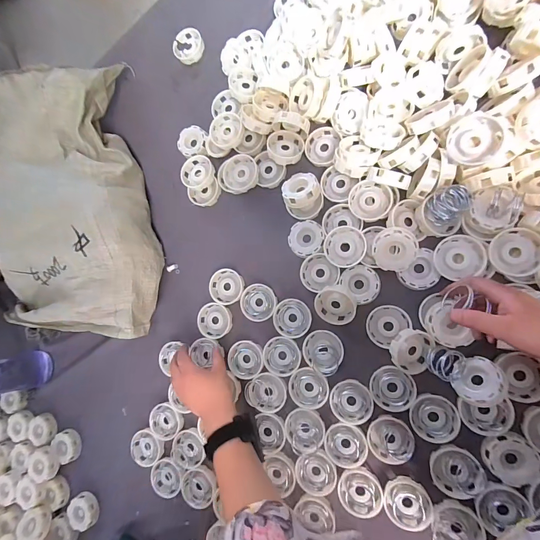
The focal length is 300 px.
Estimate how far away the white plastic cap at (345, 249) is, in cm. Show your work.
Opposite edges: (323, 247), (366, 247)
Actual size ≈ 6.4 cm
Size in pixels = 366 - 323 = 43 px
Depth = focal length · actual size / size in pixels = 300 · 6.4 / 43 = 44.7 cm
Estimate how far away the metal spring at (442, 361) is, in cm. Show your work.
Opposite edges: (426, 355), (459, 370)
Actual size ≈ 4.9 cm
Size in pixels = √((459 - 426)² + (370 - 355)²) = 36 px
Depth = focal length · actual size / size in pixels = 300 · 4.9 / 36 = 40.8 cm
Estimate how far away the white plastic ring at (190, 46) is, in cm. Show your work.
Opposite edges: (188, 27), (188, 65)
Actual size ≈ 7.4 cm
Size in pixels = 65 - 27 = 38 px
Depth = focal length · actual size / size in pixels = 300 · 7.4 / 38 = 58.4 cm
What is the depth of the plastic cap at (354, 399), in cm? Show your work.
Opposite edges: (351, 379), (351, 425)
Actual size ≈ 6.9 cm
Size in pixels = 425 - 379 = 46 px
Depth = focal length · actual size / size in pixels = 300 · 6.9 / 46 = 45.0 cm
